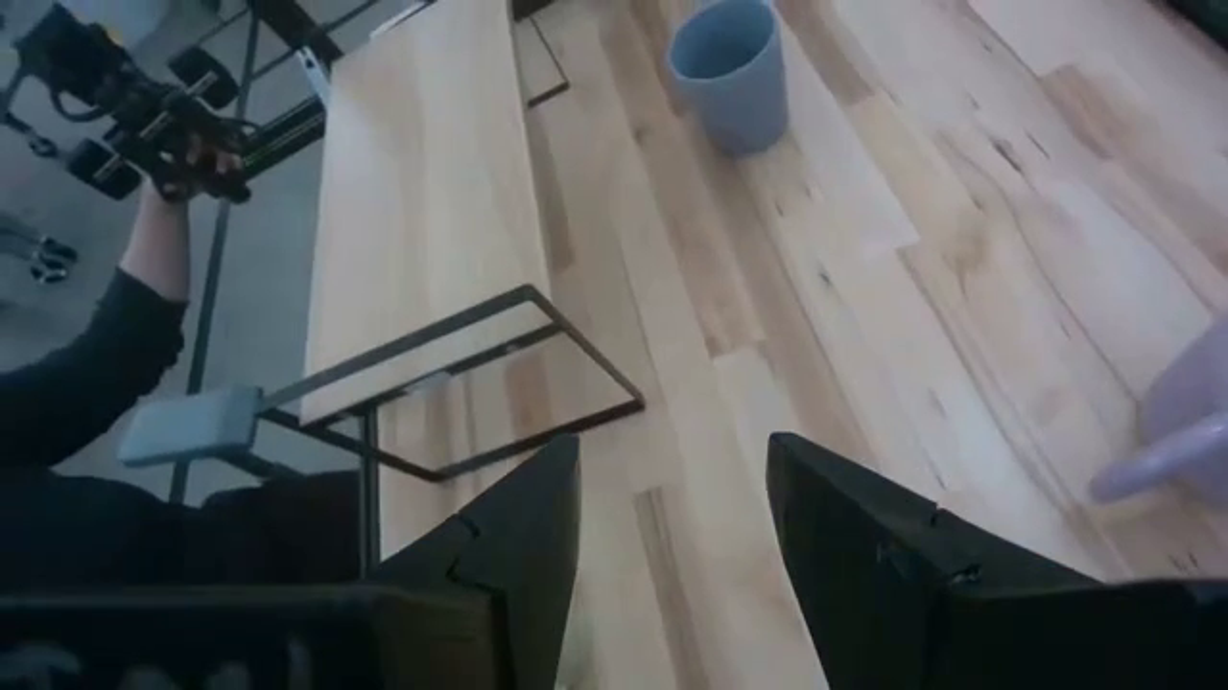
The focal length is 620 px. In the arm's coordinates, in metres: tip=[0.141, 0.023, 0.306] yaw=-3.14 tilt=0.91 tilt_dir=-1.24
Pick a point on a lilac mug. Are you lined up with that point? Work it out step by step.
Lilac mug: pixel (1200, 372)
Where the gripper would land if lowered straight down: (836, 609)
Error right in the picture: about 0.186 m
Error up in the picture: about 0.092 m
Picture right, in the arm's axes = (cos(yaw), sin(yaw)) = (cos(-3.14), sin(-3.14)) = (-1.000, -0.002)
Picture up, in the arm's axes = (-sin(yaw), cos(yaw)) = (0.002, -1.000)
Move = error right * picture right + error up * picture up = 0.186 * (-1.000, -0.002) + 0.092 * (0.002, -1.000) = (-0.186, -0.092) m
Goal = tip + move = (0.141, 0.023) + (-0.186, -0.092) = (-0.045, -0.069) m
Distance to move = sqrt((-0.186)^2 + (-0.092)^2) = 0.208 m
Lined up (within 0.02 m)? 0.208 >= 0.02, so no
